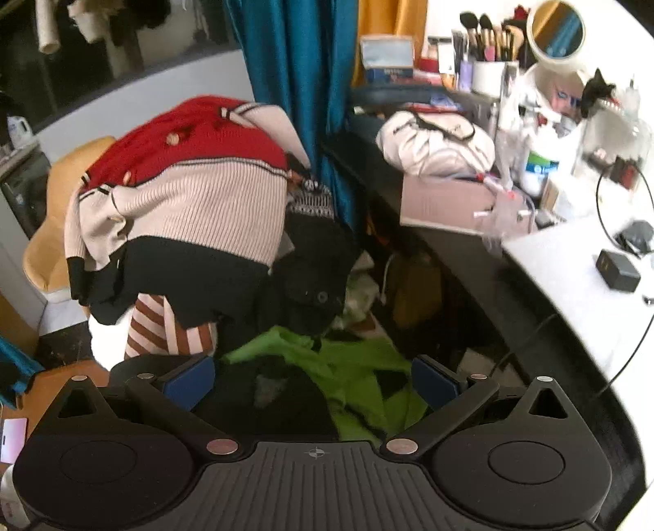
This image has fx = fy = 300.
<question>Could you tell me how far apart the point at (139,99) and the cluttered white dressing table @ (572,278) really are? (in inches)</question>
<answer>98.6 in</answer>
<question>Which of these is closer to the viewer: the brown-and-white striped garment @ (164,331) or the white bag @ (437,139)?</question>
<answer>the brown-and-white striped garment</answer>
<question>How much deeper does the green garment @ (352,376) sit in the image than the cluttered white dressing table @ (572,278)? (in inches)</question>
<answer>6.7 in</answer>
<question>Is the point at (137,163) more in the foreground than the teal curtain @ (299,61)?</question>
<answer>yep</answer>
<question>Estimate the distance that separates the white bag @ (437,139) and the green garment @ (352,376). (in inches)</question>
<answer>18.4 in</answer>
